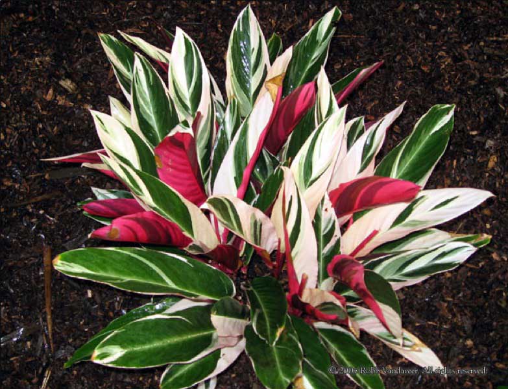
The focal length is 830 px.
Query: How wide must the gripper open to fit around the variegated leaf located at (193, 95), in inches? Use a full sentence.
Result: In reality, the variegated leaf located at (193, 95) is 2.3 inches wide.
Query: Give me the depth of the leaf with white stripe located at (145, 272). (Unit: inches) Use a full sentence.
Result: The distance between the lens and the leaf with white stripe located at (145, 272) is 41.3 inches.
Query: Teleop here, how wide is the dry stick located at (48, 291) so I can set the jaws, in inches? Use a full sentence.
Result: The width of the dry stick located at (48, 291) is 0.4 inches.
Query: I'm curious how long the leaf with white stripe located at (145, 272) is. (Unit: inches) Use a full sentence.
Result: The span of the leaf with white stripe located at (145, 272) along its longest direction is 9.1 inches.
